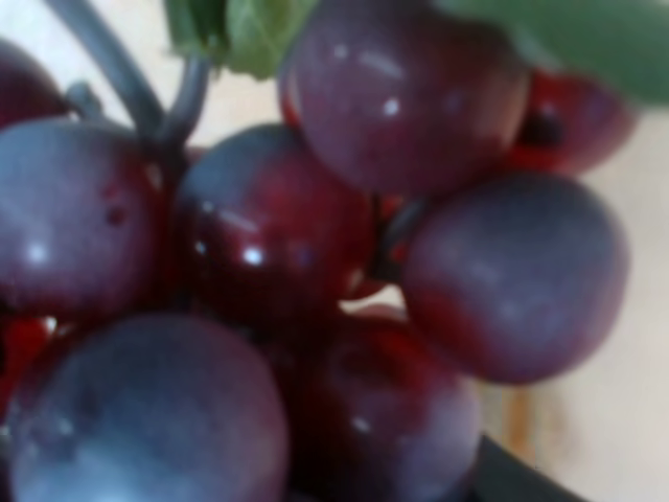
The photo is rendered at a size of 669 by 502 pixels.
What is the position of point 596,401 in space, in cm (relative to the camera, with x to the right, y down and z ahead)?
(10.5, 5.6, 26.6)

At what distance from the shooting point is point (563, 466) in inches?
10.86

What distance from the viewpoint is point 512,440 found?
0.840 ft

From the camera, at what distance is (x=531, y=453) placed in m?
0.265

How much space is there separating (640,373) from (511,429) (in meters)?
0.054

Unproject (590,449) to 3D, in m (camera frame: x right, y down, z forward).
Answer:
(0.103, 0.077, 0.268)

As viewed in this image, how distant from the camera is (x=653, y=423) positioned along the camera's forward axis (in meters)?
0.252

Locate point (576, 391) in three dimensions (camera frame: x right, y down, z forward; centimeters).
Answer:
(9.9, 5.3, 27.0)

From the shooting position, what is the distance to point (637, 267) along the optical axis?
0.824 ft

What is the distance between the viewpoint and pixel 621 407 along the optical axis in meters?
0.259

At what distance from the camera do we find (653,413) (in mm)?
252

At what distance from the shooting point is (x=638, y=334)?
0.832ft

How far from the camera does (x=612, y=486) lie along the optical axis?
264 mm

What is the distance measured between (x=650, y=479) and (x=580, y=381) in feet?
0.146
